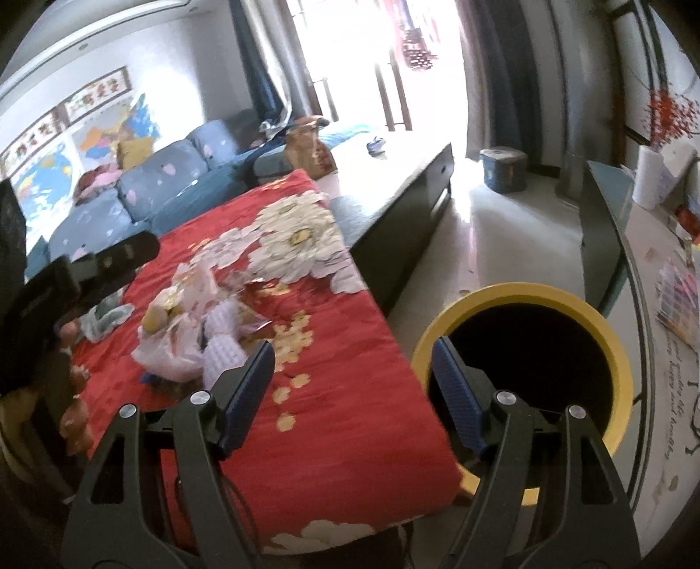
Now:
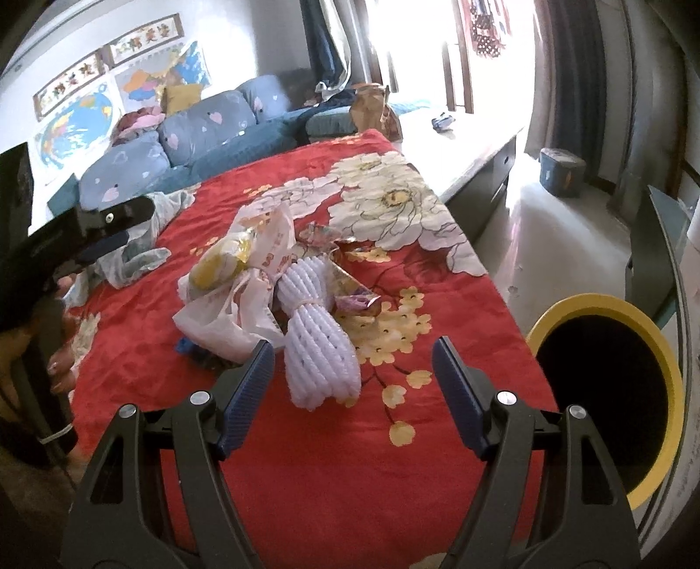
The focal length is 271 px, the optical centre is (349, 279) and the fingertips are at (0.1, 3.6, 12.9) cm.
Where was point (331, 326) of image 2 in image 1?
[231, 347]
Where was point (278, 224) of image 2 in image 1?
[201, 276]
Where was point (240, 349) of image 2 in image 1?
[174, 370]
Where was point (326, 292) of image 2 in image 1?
[234, 324]
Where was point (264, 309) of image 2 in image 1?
[191, 341]
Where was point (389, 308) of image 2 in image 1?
[283, 330]
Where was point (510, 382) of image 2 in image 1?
[372, 377]
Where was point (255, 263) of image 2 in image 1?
[185, 309]
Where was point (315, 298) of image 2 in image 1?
[224, 329]
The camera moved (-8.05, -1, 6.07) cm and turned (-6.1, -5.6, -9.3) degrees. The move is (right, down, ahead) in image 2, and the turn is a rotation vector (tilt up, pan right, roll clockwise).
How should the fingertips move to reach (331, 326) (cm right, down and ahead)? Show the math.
Same point in image 1: (231, 347)
Lens distortion: too large to triangulate
Depth by eye ≈ 18.0 cm
Right of the camera = (x - centre x) × depth / focal length = (331 - 349) × 18.0 / 271 = -1.2 cm
Down from the camera = (y - centre y) × depth / focal length = (326 - 279) × 18.0 / 271 = 3.1 cm
Offset = (right, down, depth) - fingertips = (-1.2, 3.1, 18.0) - (0.1, 3.6, 12.9) = (-1.3, -0.5, 5.1) cm
Is that point where the fingertips would close? no
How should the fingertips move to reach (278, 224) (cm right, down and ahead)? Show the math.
Same point in image 1: (201, 276)
Lens distortion: too large to triangulate
Depth by eye ≈ 24.8 cm
Right of the camera ≈ -6.8 cm
Down from the camera ≈ -5.2 cm
Offset = (right, down, depth) - fingertips = (-6.8, -5.2, 24.8) - (0.1, 3.6, 12.9) = (-6.9, -8.8, 11.9) cm
Is that point where the fingertips would close? no
